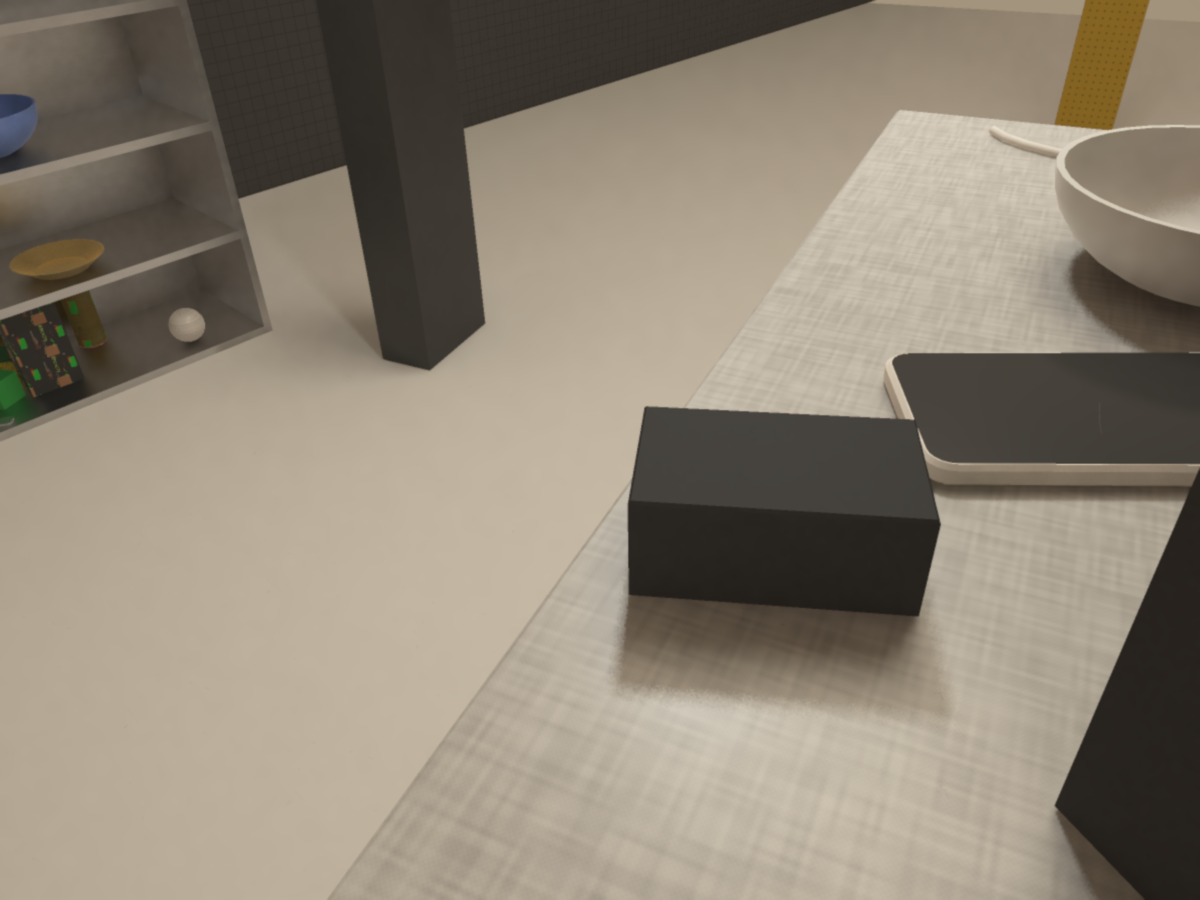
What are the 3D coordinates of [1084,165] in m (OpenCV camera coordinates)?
(0.216, -0.127, 0.420)

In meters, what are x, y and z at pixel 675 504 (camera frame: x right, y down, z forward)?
(0.019, 0.013, 0.233)

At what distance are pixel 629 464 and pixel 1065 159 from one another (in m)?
1.164

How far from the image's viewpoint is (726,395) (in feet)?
1.093

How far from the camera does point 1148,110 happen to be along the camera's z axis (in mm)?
2996

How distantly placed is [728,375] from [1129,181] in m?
0.234

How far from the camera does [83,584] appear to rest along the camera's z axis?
1348 mm

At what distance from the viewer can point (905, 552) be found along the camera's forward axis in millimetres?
232

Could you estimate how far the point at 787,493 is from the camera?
23.5 cm

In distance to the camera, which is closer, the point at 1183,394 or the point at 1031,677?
the point at 1031,677

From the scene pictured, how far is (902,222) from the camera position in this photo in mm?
454

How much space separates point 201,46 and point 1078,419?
2.559 m

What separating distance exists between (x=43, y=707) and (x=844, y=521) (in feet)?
4.069

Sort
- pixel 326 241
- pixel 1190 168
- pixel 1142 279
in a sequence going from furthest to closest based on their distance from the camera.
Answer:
1. pixel 326 241
2. pixel 1190 168
3. pixel 1142 279

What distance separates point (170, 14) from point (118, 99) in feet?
0.945

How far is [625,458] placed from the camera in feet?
5.113

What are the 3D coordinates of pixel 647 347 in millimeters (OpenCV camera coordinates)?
(94, -202, 1856)

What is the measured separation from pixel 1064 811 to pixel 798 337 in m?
0.208

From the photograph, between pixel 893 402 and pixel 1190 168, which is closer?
pixel 893 402

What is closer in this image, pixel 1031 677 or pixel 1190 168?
pixel 1031 677

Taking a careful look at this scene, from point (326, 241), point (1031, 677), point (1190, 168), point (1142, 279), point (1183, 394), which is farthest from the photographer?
point (326, 241)

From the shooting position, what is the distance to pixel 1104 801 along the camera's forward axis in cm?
18.5

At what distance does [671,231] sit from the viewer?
231.8 centimetres
